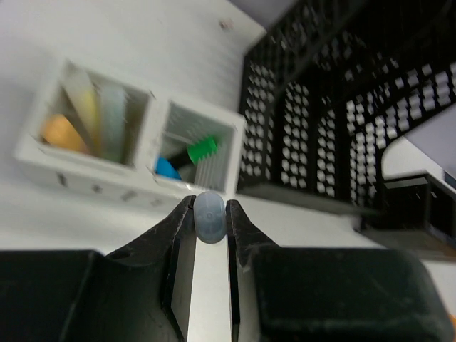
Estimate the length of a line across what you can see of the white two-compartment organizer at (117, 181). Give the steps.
Physical size: about 18.8 cm
Edge pixels: (30, 113), (238, 162)
Apparent size = sqrt((238 - 30)^2 + (162 - 113)^2) = 214 px
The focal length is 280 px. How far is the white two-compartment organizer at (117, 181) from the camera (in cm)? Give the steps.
Depth = focal length * physical size / apparent size = 280 * 18.8 / 214 = 24.6 cm
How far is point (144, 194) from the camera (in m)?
0.266
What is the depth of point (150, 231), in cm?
9.7
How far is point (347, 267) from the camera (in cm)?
3.3
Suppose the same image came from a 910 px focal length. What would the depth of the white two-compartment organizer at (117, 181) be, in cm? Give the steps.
Depth = focal length * physical size / apparent size = 910 * 18.8 / 214 = 79.9 cm
